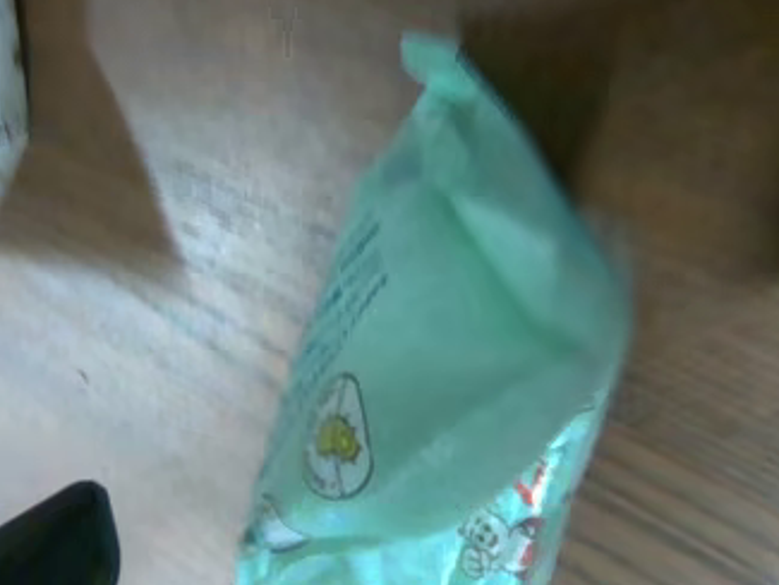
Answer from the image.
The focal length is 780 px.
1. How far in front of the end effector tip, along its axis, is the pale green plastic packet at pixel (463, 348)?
about 0.022 m
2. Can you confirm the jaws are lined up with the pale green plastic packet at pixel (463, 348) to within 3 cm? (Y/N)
Y
